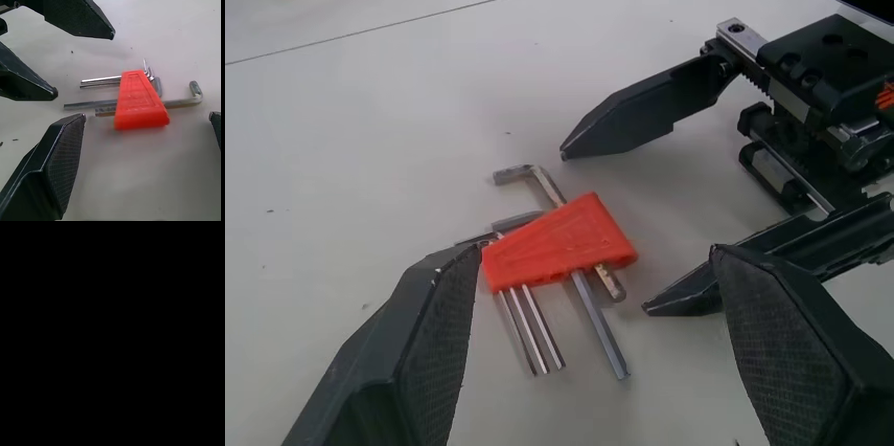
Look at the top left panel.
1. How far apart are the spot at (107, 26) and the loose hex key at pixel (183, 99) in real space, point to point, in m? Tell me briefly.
About 0.067 metres apart.
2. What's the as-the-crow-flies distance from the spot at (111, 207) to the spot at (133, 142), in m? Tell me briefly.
It comes to 0.037 metres.
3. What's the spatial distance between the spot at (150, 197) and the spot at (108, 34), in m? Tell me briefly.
0.096 metres
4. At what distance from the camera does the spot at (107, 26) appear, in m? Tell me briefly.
I'd estimate 0.113 metres.
